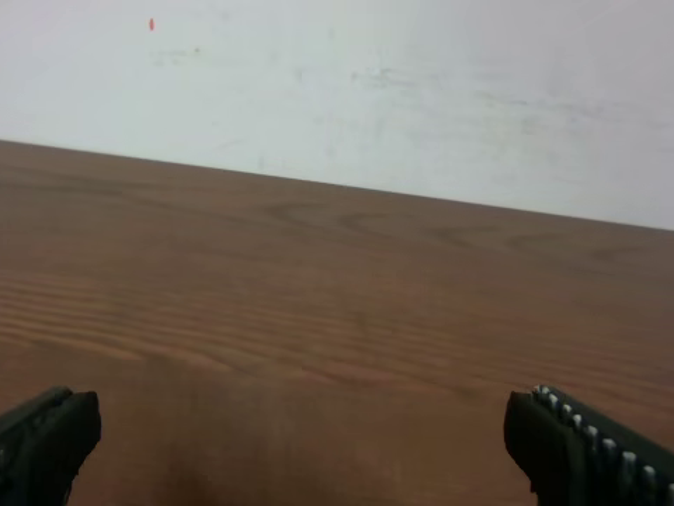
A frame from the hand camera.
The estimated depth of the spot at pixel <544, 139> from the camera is 59.6 centimeters.
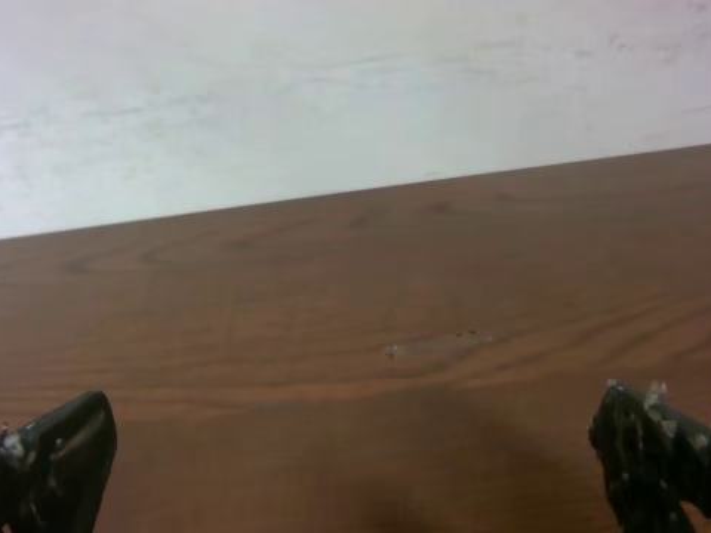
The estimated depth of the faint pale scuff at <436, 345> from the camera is 35.6 centimeters.
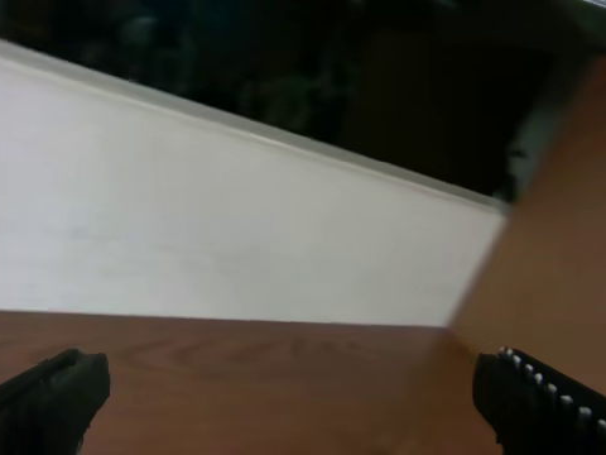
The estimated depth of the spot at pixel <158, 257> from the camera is 68.2 centimeters.
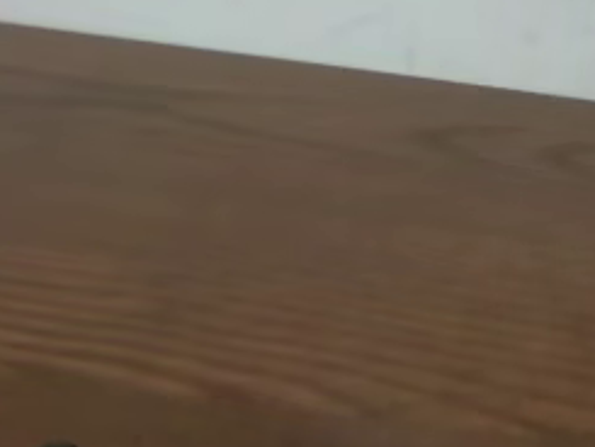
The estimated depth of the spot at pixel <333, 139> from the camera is 51.8 centimeters.
